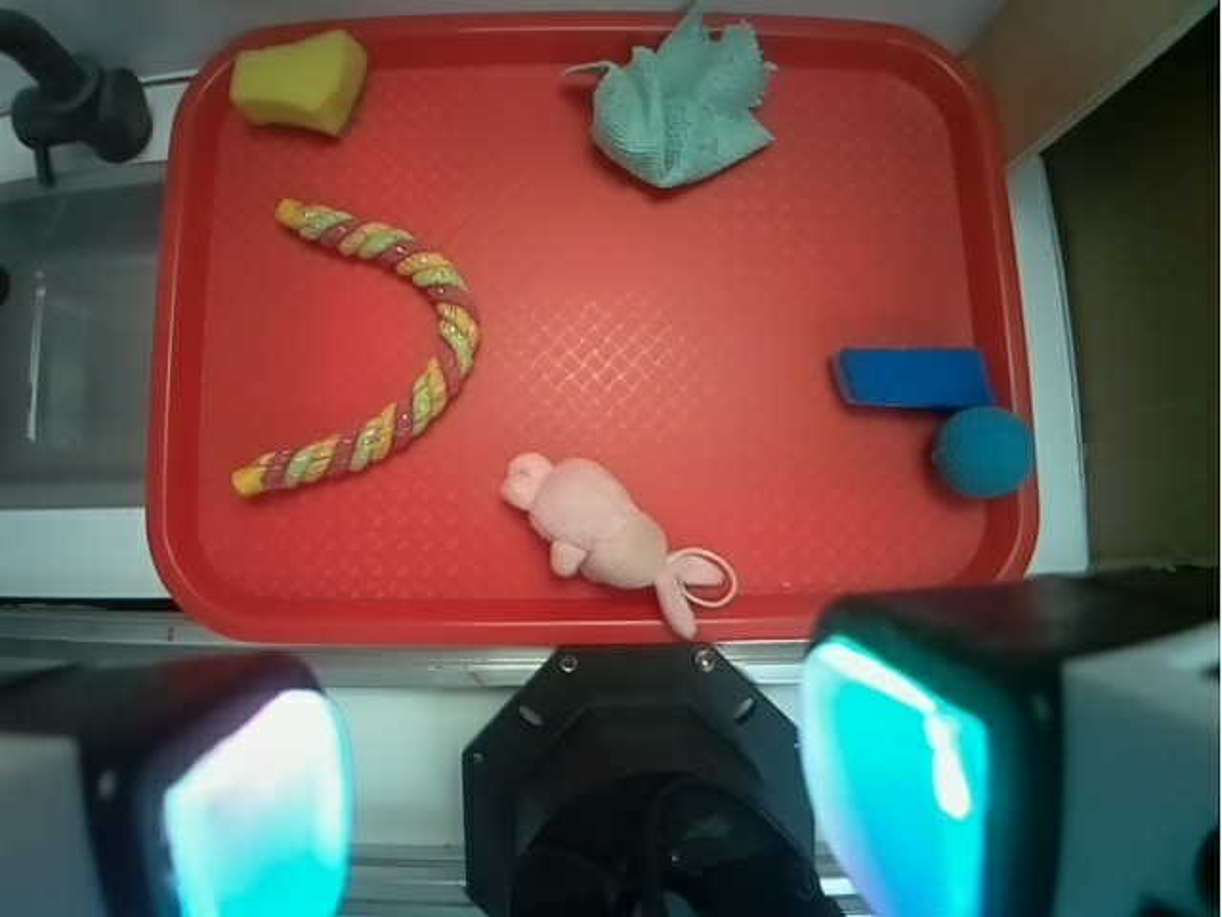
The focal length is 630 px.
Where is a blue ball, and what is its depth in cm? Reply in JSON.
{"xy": [984, 453], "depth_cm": 27.4}
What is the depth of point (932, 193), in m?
0.309
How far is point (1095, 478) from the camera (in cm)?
30.9
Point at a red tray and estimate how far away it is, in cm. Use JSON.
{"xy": [575, 228], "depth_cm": 30.5}
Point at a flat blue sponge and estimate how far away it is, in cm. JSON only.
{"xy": [911, 379], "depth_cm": 28.9}
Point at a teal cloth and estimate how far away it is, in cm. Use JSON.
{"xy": [678, 106], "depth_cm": 29.3}
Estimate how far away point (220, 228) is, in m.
0.304
